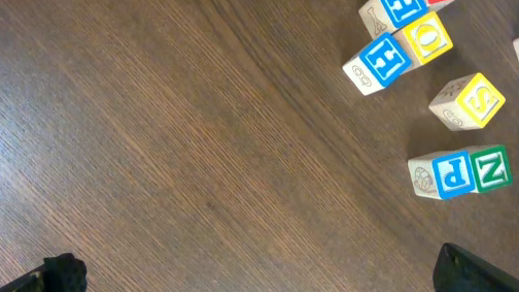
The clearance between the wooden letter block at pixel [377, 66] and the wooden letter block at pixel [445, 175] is 0.058 metres.
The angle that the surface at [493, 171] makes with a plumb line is 89°.
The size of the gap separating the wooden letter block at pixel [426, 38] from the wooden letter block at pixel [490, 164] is 0.070 metres.
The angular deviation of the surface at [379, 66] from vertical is 89°.
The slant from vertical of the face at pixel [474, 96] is 88°.
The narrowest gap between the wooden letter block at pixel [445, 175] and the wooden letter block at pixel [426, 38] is 0.062 metres.
